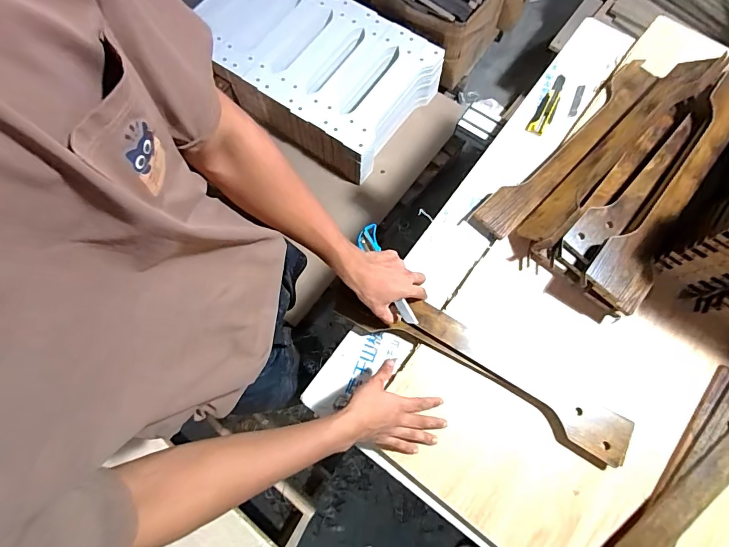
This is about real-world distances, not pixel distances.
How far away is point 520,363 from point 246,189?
1.797 feet

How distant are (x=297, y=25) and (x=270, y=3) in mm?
154

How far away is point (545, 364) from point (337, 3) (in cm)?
154.2

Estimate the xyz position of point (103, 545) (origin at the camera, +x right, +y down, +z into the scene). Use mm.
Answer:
(-221, 231, 335)

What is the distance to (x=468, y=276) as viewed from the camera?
77.6cm

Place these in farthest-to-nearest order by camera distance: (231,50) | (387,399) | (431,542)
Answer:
(231,50) > (431,542) > (387,399)

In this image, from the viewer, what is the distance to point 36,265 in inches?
9.59

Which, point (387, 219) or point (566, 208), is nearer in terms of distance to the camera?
point (566, 208)

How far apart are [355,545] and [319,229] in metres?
1.20

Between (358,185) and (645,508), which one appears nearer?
(645,508)

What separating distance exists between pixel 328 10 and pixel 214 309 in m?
1.54

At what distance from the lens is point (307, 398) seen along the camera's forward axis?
2.331 feet

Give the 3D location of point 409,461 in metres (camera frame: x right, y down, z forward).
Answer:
(0.076, 0.317, 0.669)

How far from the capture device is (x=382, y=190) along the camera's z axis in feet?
5.07

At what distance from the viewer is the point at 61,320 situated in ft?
0.90

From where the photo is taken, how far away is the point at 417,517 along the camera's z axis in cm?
131.3

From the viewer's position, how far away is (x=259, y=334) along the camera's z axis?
51.7cm

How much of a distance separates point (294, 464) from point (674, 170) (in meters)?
0.84

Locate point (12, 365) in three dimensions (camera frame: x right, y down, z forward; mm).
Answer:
(-215, 56, 242)

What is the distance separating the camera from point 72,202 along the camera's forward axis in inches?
9.86

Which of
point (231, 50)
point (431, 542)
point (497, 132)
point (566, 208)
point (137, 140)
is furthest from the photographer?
point (231, 50)

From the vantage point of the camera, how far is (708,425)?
675 millimetres
